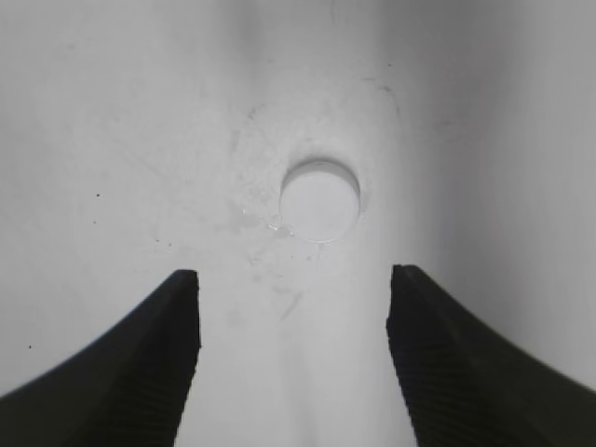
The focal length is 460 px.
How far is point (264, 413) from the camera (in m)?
0.29
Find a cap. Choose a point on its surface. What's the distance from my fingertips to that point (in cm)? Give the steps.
Where the fingertips would meet: at (295, 301), depth ≈ 12.1 cm
Cap: at (319, 201), depth ≈ 22.0 cm
Ahead = object depth − fingertip depth = 22.0 − 12.1 = 9.9 cm
Right of the fingertips ≈ 1.1 cm
Down from the fingertips ≈ -2.8 cm
Total distance = √(ahead² + right² + down²) = √(9.9² + 1.1² + (-2.8)²) = 10.3 cm
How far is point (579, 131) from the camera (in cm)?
19.8
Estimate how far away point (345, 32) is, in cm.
19.0
